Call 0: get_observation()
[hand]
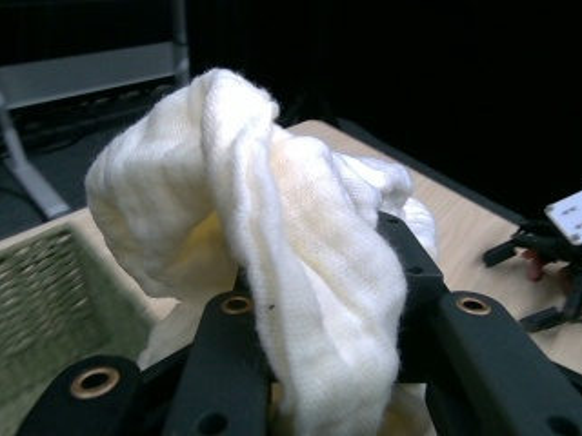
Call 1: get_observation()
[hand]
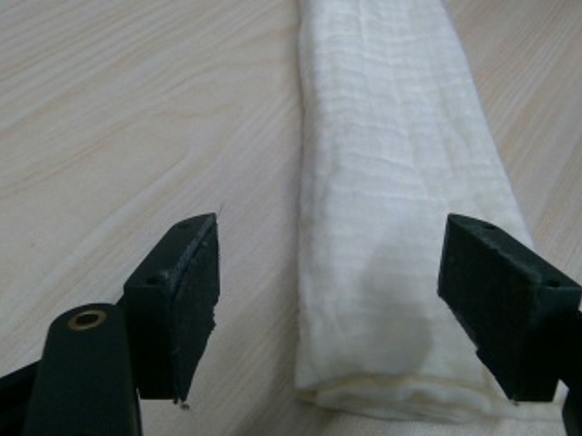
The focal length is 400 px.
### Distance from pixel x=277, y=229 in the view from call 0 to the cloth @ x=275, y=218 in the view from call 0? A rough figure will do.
approx. 2 mm

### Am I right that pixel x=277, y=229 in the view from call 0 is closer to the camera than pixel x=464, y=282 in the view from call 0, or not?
yes

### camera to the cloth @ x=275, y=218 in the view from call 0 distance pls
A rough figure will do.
approx. 68 mm

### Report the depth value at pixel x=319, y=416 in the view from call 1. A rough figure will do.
approx. 116 mm

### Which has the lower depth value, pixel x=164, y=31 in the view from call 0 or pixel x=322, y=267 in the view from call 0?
pixel x=322, y=267 in the view from call 0

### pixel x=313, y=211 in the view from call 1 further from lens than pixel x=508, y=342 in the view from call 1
yes

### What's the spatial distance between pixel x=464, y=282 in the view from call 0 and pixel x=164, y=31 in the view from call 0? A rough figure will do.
approx. 1742 mm

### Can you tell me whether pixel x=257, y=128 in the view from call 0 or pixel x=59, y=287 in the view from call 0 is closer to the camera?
pixel x=257, y=128 in the view from call 0

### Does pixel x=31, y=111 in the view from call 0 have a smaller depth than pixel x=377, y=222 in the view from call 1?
no

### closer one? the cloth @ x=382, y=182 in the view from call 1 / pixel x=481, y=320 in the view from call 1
pixel x=481, y=320 in the view from call 1

